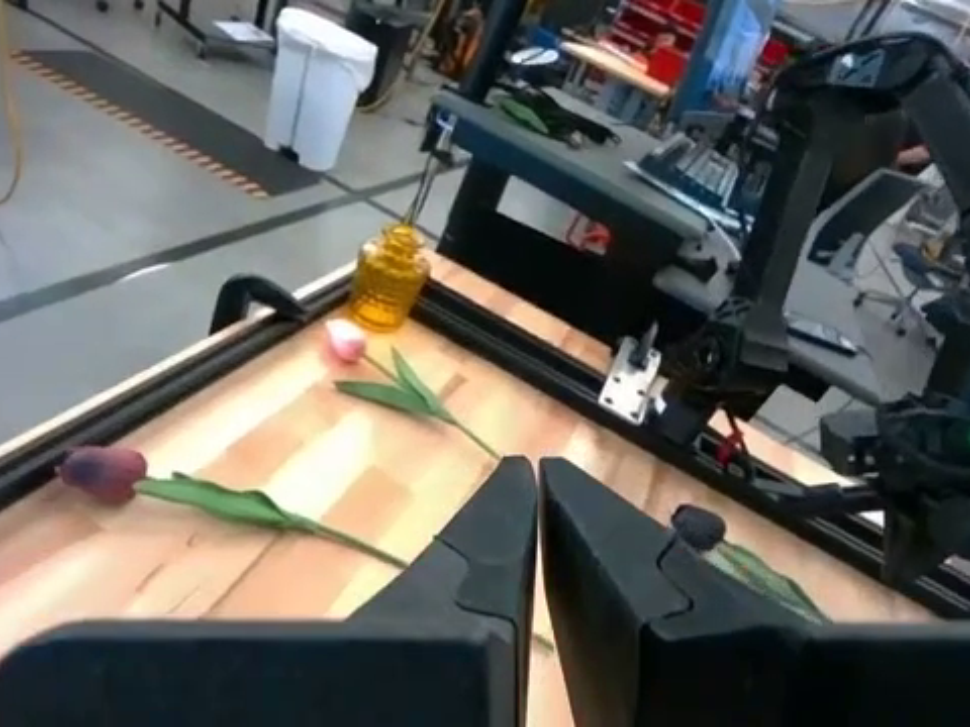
Q: For this photo, is the dark maroon tulip at (102, 471) or the yellow vase at (389, 279) closer to the camera?
A: dark maroon tulip
Q: Is the dark maroon tulip at (102, 471)'s width bigger than 3 inches? Reply YES or NO.
A: NO
Q: Tell me the width of the yellow vase at (389, 279) in the real world. (in inches) Leave out the unit.
A: 2.6
Q: Give the true size of the yellow vase at (389, 279) along its longest axis. (in inches) Leave out the unit.
A: 4.4
Q: Compute the depth of the pink tulip at (344, 332) in camera coordinates. (in inches) Leave out the unit.
A: 23.6
